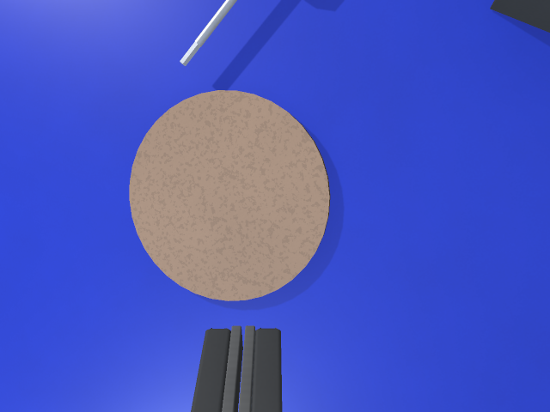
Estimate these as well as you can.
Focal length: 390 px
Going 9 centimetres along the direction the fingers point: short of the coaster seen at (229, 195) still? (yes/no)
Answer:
no
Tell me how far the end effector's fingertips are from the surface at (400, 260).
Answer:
~7.9 centimetres
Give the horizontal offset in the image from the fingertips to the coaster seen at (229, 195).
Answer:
1.1 centimetres to the left
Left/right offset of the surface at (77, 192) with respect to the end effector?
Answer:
8.6 centimetres to the left
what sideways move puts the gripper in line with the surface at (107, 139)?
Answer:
6.9 centimetres to the left
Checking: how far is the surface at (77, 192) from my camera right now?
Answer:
~18.6 centimetres
